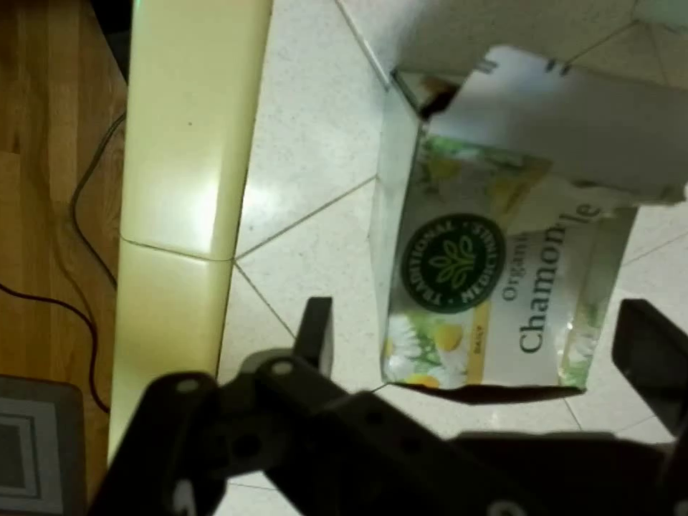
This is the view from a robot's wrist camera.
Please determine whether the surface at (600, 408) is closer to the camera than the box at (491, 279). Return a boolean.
false
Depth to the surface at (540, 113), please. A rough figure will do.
approx. 11 centimeters
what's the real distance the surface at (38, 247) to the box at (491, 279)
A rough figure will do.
approx. 130 centimeters
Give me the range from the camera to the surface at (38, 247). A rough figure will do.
approx. 123 centimeters
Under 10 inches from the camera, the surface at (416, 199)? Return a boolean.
true
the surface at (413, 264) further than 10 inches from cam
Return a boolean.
false
